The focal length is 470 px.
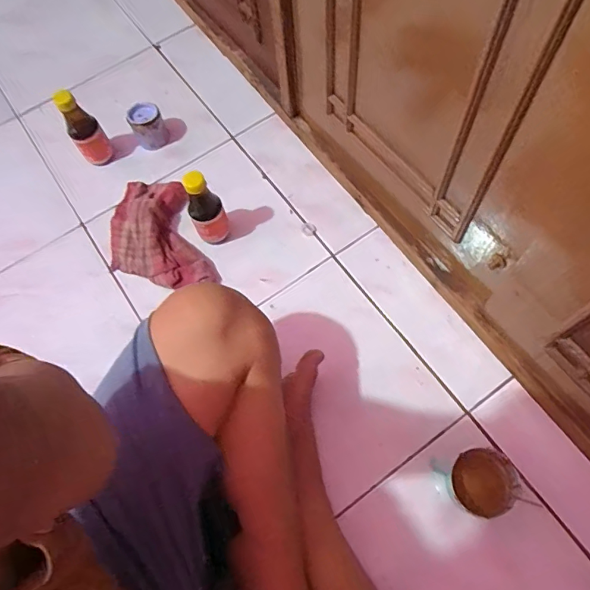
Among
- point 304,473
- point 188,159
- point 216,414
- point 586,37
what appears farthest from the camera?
point 188,159

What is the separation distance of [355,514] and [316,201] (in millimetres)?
503

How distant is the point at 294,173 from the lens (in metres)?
0.851

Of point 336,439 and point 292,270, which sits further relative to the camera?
point 292,270

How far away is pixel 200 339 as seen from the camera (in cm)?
48.4

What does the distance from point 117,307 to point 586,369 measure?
0.668 meters

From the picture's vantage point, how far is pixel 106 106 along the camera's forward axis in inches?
43.13

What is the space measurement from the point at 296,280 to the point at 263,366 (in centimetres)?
27.0

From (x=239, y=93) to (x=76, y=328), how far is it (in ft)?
2.725

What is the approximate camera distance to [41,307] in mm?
803

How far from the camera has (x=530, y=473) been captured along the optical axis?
0.622 meters

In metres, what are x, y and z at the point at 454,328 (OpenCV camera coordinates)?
(0.236, 0.049, 0.698)

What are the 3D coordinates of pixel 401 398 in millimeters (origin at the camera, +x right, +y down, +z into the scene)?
(149, 144, 660)

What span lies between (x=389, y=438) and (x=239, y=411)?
0.251 m

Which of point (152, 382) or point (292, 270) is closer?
point (152, 382)

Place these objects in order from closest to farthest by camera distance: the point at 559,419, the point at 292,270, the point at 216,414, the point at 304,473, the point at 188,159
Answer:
the point at 216,414 < the point at 304,473 < the point at 559,419 < the point at 292,270 < the point at 188,159

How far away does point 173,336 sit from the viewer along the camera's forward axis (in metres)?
0.488

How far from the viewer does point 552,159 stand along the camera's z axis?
0.470 m

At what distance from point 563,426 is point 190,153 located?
758 mm

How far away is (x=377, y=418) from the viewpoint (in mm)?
652

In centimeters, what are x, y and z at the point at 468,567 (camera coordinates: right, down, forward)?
(21.1, 33.1, 57.3)

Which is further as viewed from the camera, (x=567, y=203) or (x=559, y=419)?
(x=559, y=419)

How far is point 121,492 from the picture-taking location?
448 millimetres
